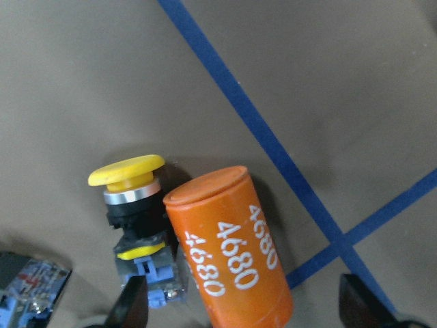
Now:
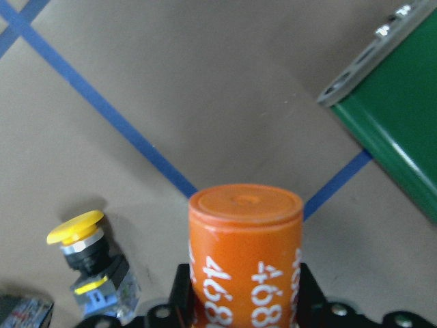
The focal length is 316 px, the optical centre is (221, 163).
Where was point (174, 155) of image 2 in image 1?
[263, 99]
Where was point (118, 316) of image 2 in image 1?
[168, 296]
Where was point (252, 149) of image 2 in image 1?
[361, 106]
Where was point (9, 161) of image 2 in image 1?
[45, 73]
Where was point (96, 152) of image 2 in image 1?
[164, 79]
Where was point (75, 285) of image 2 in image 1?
[119, 248]
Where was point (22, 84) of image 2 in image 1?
out of view
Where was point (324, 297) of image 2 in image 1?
on the gripper
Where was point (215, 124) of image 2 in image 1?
[322, 67]
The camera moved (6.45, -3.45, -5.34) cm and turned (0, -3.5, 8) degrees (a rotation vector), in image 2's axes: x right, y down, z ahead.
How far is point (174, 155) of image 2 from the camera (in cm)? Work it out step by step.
In image 1: (263, 99)
Lens distortion: small
Without the rotation = (263, 99) rotated by (0, 3.5, -8) degrees = (273, 92)
Shift in x = 273 - 174 = 99 px
Pixels from centre = 273 - 221 = 52 px
Depth = (focal length * move right - pixels from centre * move ahead) / shift = (316 * 6.45 - 52 * (-5.34)) / 99 = (2038.2 - (-277.68)) / 99 = 2315.88 / 99 = 23.4 cm
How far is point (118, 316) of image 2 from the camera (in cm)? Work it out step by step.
In image 1: (168, 296)
Lens distortion: small
Without the rotation = (168, 296) rotated by (0, 3.5, -8) degrees = (206, 300)
Shift in x = 206 - 118 = 88 px
Pixels from centre = 206 - 221 = -15 px
Depth = (focal length * move right - pixels from centre * move ahead) / shift = (316 * 6.45 - (-15) * (-5.34)) / 88 = (2038.2 - 80.1) / 88 = 1958.1 / 88 = 22.3 cm
